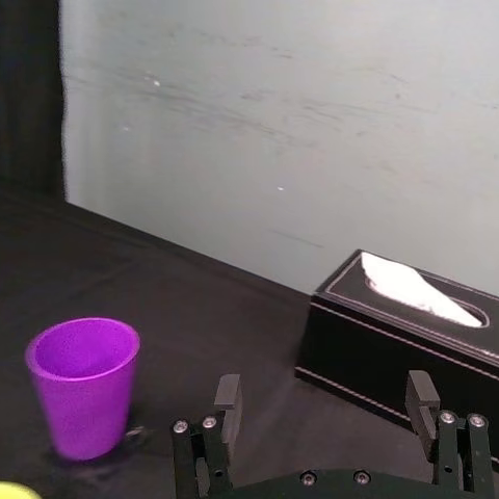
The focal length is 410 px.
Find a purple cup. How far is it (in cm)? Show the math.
Pixel: (80, 361)
Edge pixels: (73, 320), (114, 445)
Span in the image = √((114 − 73)² + (445 − 320)²) = 132 px
True span ≈ 9.4 cm
Distance from the camera = focal length × true span / span in the image = 410 × 9.4 / 132 = 29.2 cm
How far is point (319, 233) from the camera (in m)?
0.78
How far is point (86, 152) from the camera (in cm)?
97.4
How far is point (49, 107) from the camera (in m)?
0.81
